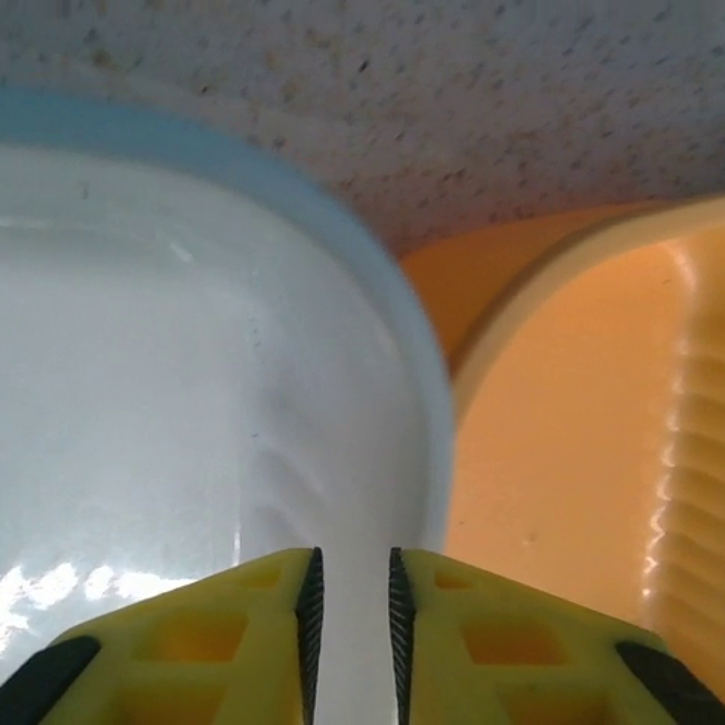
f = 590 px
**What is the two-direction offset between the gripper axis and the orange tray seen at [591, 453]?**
8.3 cm to the right, 5.0 cm down

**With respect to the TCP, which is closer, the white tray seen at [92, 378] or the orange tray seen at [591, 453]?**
white tray

